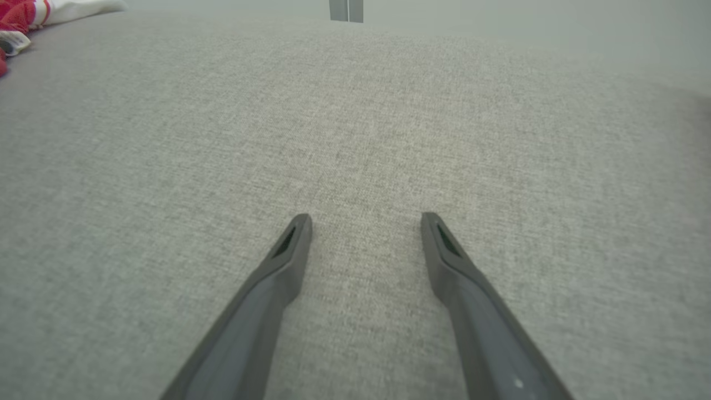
### Check whether the distance from the camera to the spot at (463, 168) exceeds 6 centimeters. Answer yes or no.
yes

### Next: the spot at (323, 94) or the spot at (365, 354), which is closer to the camera? Use a full sentence.
Of the two, the spot at (323, 94) and the spot at (365, 354), the one nearest the camera is the spot at (365, 354).

### Depth estimate for the spot at (111, 134), please. Use a full sentence.
The estimated depth of the spot at (111, 134) from the camera is 14.5 centimeters.

### Looking at this photo, what's the depth of the spot at (138, 145)? Use a full sentence.
Along the camera's viewing axis, the spot at (138, 145) is 13.8 centimeters out.

### Range to the spot at (266, 120)? Use a full sentence.
From where the picture was taken, the spot at (266, 120) is about 14.8 centimeters away.

### how far away is the spot at (323, 94) from the spot at (366, 102)
Use a full sentence.
The Euclidean distance from the spot at (366, 102) to the spot at (323, 94) measures 2.7 centimeters.

### What is the distance between the camera and the spot at (366, 102)? Use a full sentence.
The distance between the lens and the spot at (366, 102) is 15.9 centimeters.

